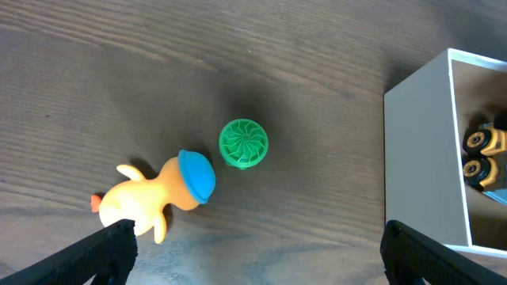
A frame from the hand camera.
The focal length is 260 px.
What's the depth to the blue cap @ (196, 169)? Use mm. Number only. 233
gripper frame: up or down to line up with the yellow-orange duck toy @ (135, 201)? down
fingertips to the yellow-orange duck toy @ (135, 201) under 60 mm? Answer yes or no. No
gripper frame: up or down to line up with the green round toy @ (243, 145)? down
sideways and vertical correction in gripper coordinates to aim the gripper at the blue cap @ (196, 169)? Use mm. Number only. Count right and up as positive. (-53, -52)
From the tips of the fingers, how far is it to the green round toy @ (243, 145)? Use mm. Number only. 172
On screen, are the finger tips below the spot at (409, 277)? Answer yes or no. No
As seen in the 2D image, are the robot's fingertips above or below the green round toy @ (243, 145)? Below
